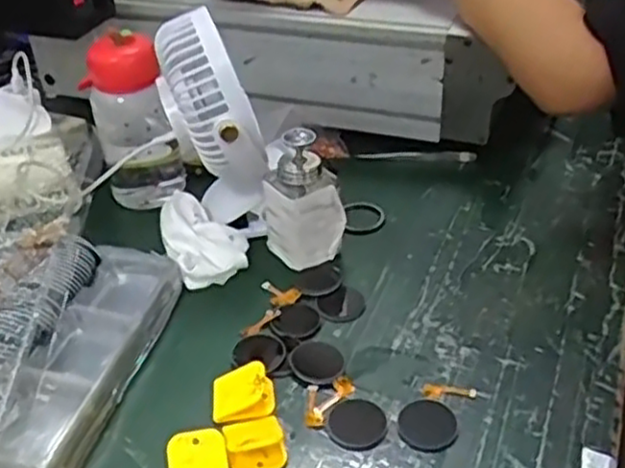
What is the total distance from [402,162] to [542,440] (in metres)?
0.37

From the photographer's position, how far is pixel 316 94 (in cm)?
79.6

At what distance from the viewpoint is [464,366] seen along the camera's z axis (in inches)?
21.39

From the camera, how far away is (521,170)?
741 millimetres

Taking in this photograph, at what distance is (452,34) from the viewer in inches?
27.60

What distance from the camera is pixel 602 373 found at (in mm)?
536

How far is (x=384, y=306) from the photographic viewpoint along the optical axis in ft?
1.99

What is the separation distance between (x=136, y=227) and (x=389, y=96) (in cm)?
29.3

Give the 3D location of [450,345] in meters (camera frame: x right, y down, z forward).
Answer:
(0.105, 0.085, 0.562)

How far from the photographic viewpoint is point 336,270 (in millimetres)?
653

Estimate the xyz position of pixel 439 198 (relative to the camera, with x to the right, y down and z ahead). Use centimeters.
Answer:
(12.7, -3.6, 73.8)

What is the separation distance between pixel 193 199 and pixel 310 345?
202 mm

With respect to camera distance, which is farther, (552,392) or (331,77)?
(331,77)

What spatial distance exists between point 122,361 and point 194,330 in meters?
0.07

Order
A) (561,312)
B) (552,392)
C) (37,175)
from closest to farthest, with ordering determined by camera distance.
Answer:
1. (552,392)
2. (561,312)
3. (37,175)

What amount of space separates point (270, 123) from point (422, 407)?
1.239ft

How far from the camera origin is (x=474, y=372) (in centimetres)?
53.8

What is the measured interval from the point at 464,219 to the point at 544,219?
2.87 inches

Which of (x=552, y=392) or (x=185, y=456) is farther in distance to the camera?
(x=552, y=392)

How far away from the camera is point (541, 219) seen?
2.242 ft

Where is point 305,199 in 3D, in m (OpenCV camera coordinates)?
(-0.006, -0.028, 0.604)

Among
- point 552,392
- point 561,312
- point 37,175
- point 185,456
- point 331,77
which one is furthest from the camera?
point 331,77

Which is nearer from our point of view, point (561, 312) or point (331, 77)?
point (561, 312)
